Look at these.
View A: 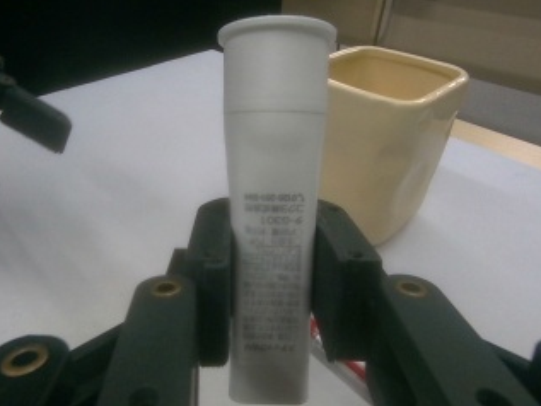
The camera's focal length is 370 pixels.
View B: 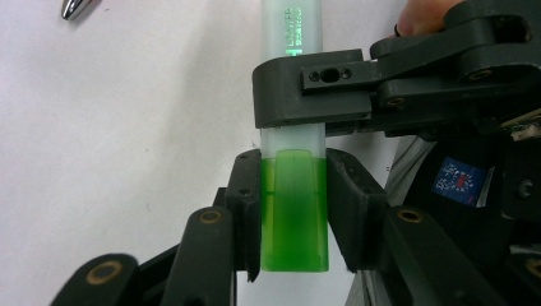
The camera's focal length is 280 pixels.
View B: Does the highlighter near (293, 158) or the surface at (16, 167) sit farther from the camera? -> surface at (16, 167)
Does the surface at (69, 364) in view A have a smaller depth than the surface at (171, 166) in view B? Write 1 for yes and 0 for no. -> 1
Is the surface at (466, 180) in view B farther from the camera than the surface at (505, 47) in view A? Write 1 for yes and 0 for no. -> 0
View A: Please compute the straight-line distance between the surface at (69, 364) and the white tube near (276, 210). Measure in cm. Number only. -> 4.7
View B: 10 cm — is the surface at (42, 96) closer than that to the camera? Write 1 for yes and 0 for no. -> 0
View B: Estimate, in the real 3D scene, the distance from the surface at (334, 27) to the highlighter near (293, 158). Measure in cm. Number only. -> 14.1
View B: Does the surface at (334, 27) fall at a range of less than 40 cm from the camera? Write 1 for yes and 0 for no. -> 1
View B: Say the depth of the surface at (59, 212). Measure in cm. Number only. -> 14.0
